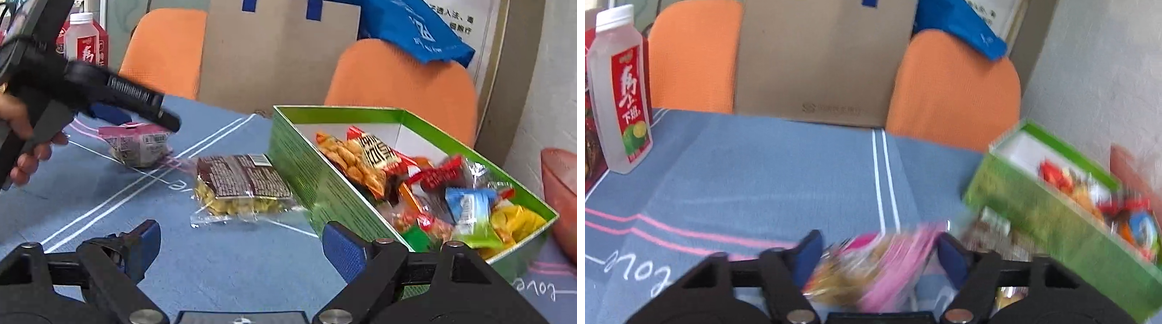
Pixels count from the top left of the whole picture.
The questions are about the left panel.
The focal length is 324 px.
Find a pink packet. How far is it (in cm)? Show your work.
Position in the image: (140, 143)
Edge pixels: (109, 148), (167, 143)
Size in the image = sqrt((167 - 109)^2 + (148 - 143)^2) = 58 px
Physical size: about 6.3 cm
Depth = focal length * physical size / size in the image = 324 * 6.3 / 58 = 35.2 cm
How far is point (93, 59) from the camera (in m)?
0.511
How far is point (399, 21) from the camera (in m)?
0.623
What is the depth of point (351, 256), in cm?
10.4
